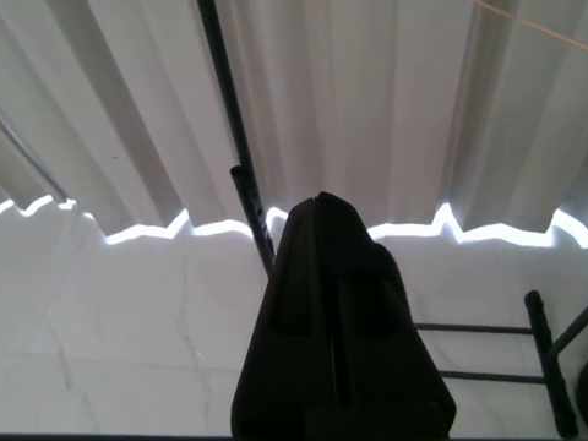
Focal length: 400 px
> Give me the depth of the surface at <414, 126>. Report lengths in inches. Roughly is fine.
44
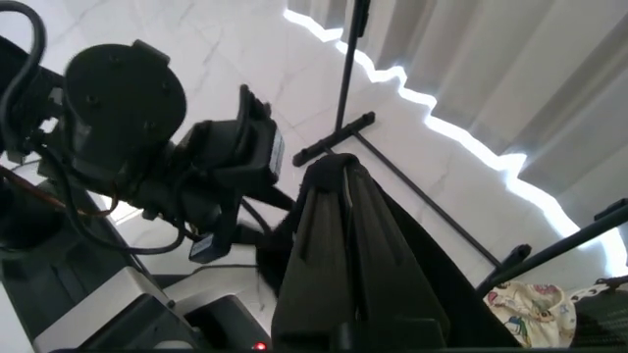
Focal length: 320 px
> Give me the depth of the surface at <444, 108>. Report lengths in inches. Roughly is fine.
50
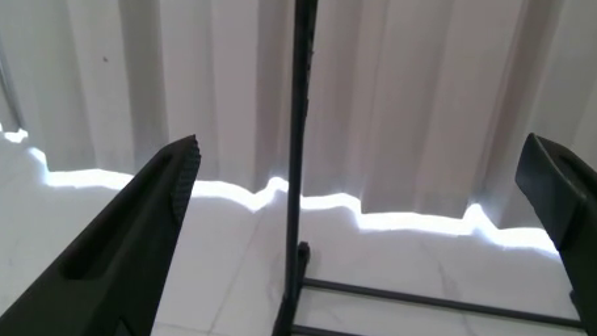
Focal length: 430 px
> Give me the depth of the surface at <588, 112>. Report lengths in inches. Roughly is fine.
42
